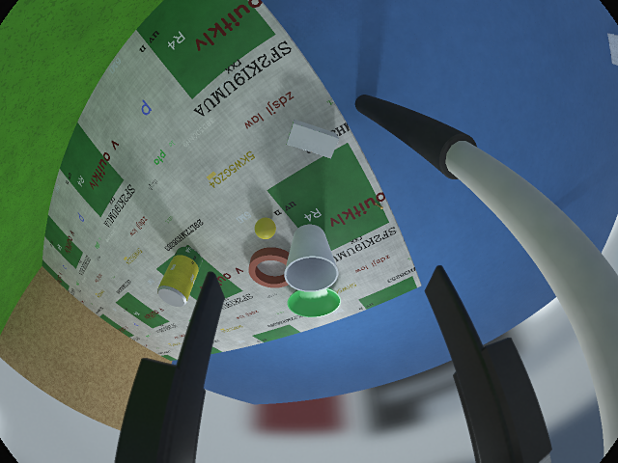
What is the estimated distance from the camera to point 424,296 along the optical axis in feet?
5.889

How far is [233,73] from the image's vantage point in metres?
0.269

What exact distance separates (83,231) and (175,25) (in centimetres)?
56.8

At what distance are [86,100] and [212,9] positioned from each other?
0.292m

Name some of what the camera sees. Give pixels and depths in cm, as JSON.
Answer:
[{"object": "bowl", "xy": [314, 303], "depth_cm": 58.9}, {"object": "ball", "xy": [265, 228], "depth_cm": 39.8}, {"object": "can", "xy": [180, 277], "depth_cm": 39.9}, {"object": "cup", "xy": [310, 268], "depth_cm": 43.9}, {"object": "block", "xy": [312, 139], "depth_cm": 30.6}]

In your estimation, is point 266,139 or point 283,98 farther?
point 266,139

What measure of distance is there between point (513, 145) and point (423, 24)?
0.901 metres

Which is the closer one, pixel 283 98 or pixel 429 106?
pixel 283 98

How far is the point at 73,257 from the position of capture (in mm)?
484

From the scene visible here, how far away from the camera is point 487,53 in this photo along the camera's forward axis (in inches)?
26.01

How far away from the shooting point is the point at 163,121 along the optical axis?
299 millimetres

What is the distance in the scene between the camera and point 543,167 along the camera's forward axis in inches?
40.21

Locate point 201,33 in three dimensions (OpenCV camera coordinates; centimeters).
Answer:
(-15.6, -28.8, 22.2)

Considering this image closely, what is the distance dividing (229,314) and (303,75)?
63.4 centimetres

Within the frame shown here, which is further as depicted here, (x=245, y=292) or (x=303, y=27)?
(x=303, y=27)

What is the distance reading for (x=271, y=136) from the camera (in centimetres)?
33.4

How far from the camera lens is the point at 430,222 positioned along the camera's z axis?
1301mm

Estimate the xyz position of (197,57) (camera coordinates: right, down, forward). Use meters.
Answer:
(-0.165, -0.257, 0.245)
